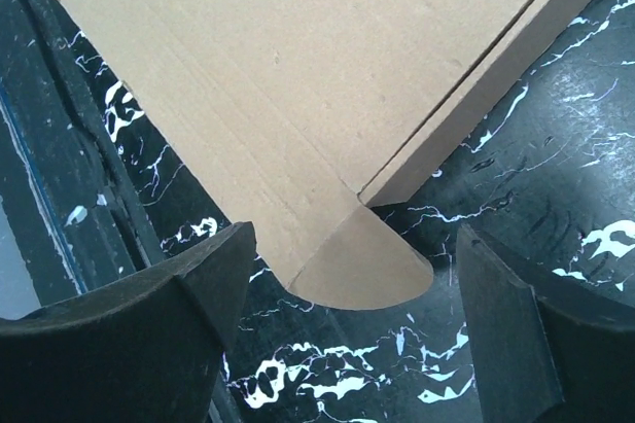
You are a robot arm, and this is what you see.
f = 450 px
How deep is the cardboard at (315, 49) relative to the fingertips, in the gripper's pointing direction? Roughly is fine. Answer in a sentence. Projected onto the approach axis, the distance from the fingertips to the cardboard at (315, 49) comes to 10 cm.
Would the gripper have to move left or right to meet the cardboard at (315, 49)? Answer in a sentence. With the gripper as reference, the cardboard at (315, 49) sits to the left.
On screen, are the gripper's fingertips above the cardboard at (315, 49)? No.
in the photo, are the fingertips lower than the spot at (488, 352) No.
